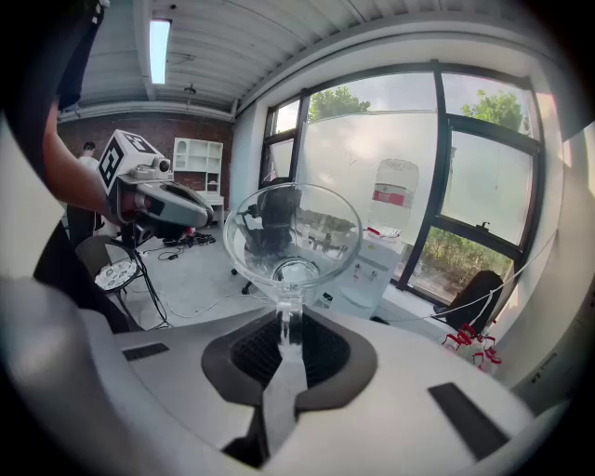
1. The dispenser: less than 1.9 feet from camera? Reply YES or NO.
NO.
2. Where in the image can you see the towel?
Towel not visible.
